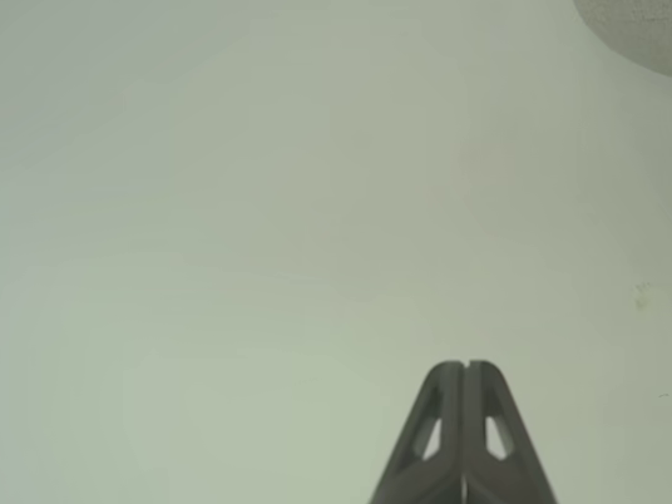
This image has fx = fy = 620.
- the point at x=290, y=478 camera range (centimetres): 67.4
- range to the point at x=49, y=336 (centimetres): 62.7
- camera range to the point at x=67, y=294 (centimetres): 61.4
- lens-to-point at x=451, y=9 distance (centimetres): 52.9
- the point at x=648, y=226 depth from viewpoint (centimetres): 56.9
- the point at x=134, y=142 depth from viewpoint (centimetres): 57.4
